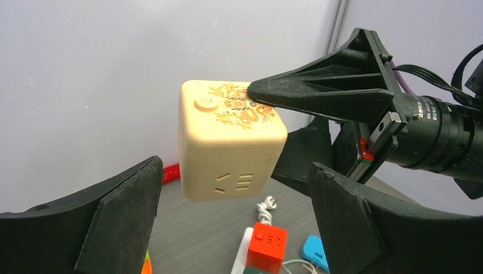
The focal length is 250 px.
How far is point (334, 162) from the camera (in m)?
0.205
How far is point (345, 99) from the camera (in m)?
0.138
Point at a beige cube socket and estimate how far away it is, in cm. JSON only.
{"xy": [232, 129], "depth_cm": 12.7}
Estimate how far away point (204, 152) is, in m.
0.125
